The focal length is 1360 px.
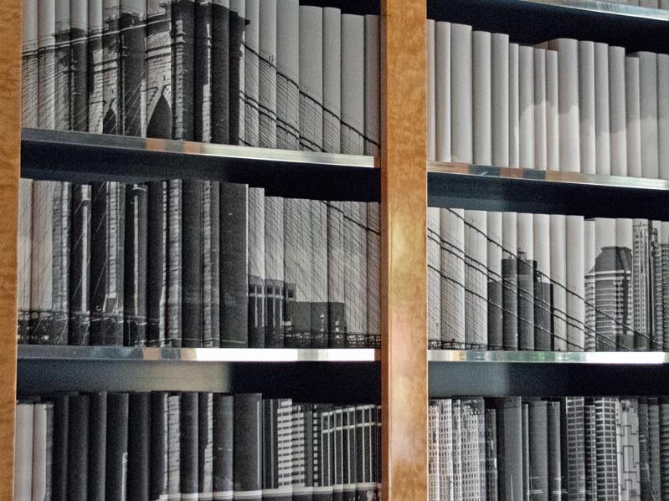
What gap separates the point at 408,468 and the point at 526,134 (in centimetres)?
65

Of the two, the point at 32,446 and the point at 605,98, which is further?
the point at 605,98

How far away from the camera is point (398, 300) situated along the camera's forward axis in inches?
90.4

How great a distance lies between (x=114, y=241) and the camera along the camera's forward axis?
6.93 ft

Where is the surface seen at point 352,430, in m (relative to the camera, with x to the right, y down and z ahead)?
(0.03, 0.30, 2.29)

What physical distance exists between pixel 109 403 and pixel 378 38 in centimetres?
78

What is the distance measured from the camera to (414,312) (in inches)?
91.1

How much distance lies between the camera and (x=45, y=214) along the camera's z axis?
207 centimetres

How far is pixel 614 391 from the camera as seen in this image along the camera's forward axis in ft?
9.14

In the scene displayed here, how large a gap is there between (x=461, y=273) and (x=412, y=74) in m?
0.36

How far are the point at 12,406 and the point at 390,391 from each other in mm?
628

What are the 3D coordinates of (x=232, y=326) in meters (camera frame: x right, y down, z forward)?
(-0.16, 0.12, 2.20)

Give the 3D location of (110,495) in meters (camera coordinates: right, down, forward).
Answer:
(-0.34, 0.37, 2.09)

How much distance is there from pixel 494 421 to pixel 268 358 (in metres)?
0.46

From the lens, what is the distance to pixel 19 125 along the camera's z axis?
2041 mm

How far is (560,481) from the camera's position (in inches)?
96.1

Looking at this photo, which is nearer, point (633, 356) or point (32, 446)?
point (32, 446)

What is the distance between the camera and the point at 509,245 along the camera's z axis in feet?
7.95

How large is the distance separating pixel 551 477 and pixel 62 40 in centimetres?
114

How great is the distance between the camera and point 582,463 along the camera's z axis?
2.46 metres
